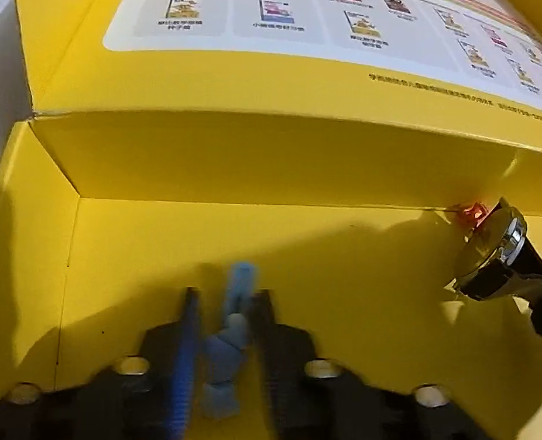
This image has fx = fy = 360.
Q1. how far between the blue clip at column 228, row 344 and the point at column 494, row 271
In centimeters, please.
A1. 10.0 cm.

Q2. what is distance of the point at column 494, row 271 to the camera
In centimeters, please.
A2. 11.5 cm.

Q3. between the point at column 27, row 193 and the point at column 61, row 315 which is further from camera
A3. The point at column 61, row 315.

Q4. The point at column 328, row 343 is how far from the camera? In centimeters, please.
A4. 13.0 cm.

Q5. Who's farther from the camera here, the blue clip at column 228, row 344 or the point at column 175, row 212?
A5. The point at column 175, row 212.

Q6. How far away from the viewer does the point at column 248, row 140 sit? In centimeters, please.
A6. 11.1 cm.

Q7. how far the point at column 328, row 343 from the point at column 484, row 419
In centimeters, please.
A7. 8.8 cm.

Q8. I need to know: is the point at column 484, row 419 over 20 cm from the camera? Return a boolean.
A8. False

